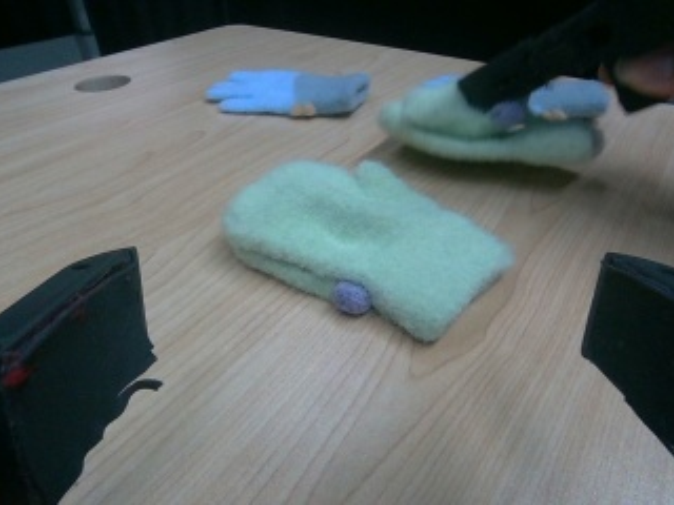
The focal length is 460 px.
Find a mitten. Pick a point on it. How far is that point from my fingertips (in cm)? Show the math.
Where the fingertips would meet: pixel (361, 283), depth ≈ 11.4 cm
Mitten: pixel (365, 247), depth ≈ 18.4 cm
Forward = object depth - fingertip depth = 18.4 - 11.4 = 7.0 cm
Right of the fingertips ≈ 0.8 cm
Down from the fingertips ≈ -1.0 cm
Straight-line distance = sqrt(forward^2 + right^2 + down^2) = sqrt(7.0^2 + 0.8^2 + (-1.0)^2) = 7.1 cm
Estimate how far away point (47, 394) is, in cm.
6.5
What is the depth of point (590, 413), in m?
0.144
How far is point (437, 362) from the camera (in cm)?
16.1
